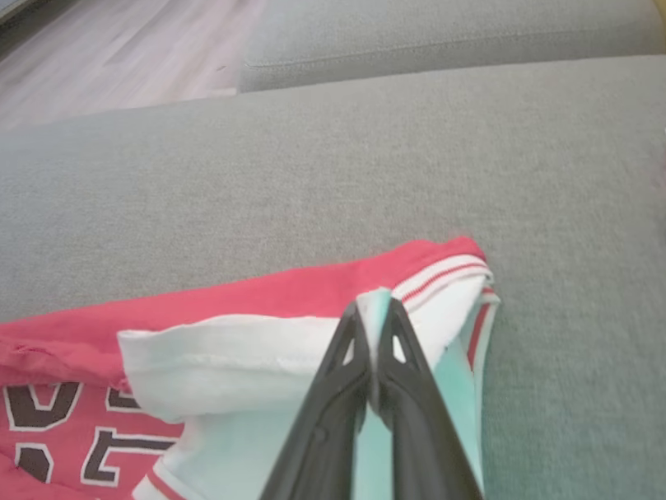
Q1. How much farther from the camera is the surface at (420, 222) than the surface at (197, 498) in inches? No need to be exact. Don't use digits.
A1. Three inches.

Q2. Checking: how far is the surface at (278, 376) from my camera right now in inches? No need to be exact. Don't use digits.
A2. Six inches.

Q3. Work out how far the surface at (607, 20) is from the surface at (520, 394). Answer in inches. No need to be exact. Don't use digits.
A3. Nineteen inches.

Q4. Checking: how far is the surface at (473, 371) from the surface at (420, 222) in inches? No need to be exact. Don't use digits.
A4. Four inches.

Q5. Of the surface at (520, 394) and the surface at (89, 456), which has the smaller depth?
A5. The surface at (520, 394).

